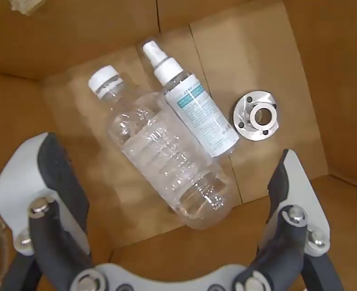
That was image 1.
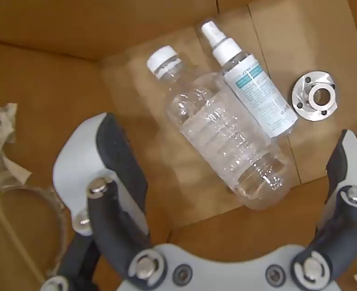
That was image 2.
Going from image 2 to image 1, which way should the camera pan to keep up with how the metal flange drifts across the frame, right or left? left
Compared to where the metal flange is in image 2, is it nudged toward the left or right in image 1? left
